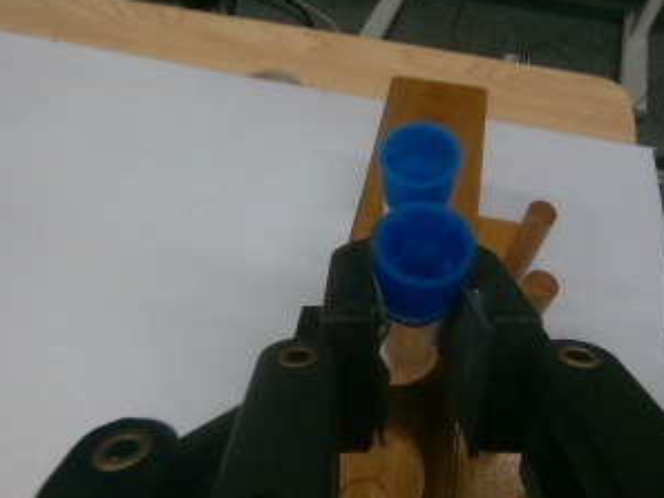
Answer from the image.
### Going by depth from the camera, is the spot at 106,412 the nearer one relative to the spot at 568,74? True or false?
True.

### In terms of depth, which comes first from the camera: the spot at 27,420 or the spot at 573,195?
The spot at 27,420.

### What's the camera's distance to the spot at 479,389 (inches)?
Roughly 2.9 inches.

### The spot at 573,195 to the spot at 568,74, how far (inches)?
Roughly 5.7 inches.

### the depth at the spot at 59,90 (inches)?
Roughly 12.6 inches.

